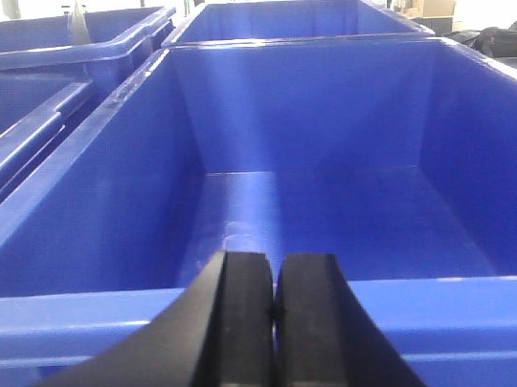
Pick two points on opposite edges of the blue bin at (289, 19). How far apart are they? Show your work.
Actual size ≈ 32.8 cm
Edges: (178, 25), (400, 15)
Apparent size = √((400 - 178)² + (25 - 15)²) = 222 px
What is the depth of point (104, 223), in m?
0.30
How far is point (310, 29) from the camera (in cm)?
93.7
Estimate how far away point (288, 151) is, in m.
0.60
